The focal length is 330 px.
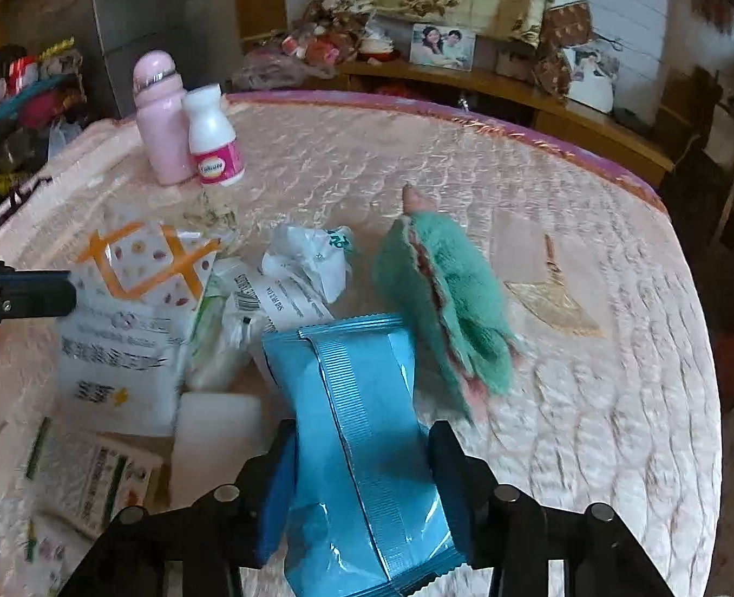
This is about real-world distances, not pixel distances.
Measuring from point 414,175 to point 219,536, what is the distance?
326 mm

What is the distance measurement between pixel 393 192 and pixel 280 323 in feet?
0.59

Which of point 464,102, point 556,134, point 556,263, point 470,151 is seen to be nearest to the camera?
point 556,263

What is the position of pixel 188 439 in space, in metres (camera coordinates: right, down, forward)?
(-0.074, 0.056, 0.114)

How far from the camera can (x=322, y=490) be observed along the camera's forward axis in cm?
8.9

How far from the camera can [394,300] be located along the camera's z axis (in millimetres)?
180

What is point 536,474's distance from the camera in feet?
0.43

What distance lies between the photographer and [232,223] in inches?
9.04

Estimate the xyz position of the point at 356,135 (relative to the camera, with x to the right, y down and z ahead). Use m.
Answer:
(-0.012, -0.211, 0.395)

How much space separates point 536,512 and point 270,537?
6.4 centimetres

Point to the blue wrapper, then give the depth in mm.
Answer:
[356, 448], 97 mm

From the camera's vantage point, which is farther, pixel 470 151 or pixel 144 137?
pixel 470 151

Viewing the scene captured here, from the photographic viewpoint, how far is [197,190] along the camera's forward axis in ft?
1.04

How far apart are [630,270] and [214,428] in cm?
33.7

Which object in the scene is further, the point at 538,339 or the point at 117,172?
the point at 117,172

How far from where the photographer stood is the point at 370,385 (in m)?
0.11

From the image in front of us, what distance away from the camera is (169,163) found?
31.5 cm

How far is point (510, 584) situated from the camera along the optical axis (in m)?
0.04
